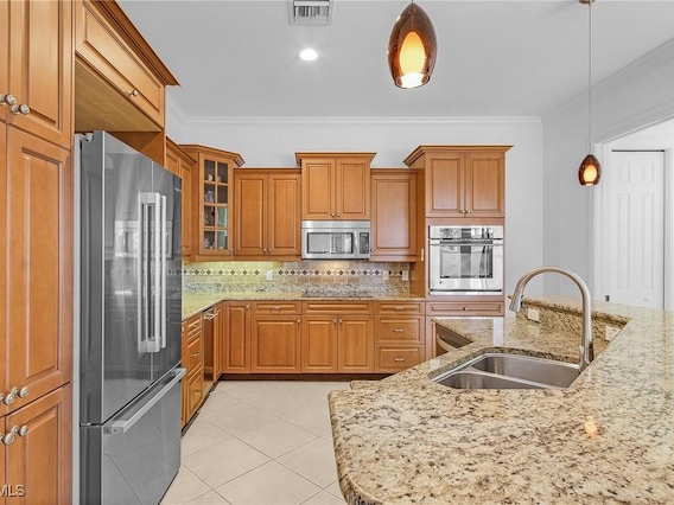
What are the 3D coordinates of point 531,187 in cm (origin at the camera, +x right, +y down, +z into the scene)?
(237, -79, 480)

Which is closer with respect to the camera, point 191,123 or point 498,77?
point 498,77

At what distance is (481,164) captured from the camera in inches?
162

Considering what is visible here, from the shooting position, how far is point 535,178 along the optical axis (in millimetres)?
4791

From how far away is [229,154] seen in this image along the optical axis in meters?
4.18

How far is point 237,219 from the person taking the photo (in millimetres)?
4339

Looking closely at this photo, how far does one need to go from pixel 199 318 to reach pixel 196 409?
0.75 metres

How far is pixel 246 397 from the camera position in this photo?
3.61 m

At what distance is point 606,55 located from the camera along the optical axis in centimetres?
329

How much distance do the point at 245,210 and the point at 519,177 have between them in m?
3.33

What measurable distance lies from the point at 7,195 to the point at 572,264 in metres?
4.77

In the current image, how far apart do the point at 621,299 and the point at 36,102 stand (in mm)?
4842

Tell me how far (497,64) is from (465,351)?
2.79 meters

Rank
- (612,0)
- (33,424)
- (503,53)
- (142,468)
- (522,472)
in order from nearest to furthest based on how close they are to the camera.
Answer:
(522,472), (33,424), (142,468), (612,0), (503,53)

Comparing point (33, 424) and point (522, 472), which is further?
point (33, 424)

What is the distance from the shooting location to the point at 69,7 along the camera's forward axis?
143 centimetres

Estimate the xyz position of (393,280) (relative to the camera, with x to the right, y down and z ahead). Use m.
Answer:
(0.67, 0.34, 4.67)

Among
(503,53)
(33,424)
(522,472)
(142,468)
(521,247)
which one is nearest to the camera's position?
(522,472)

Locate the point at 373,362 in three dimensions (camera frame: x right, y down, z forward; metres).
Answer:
(0.38, 1.16, 4.07)

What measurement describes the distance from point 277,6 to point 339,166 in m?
1.90

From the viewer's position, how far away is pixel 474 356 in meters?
1.70

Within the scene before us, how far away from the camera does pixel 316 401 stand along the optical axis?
355 cm

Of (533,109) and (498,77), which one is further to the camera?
(533,109)
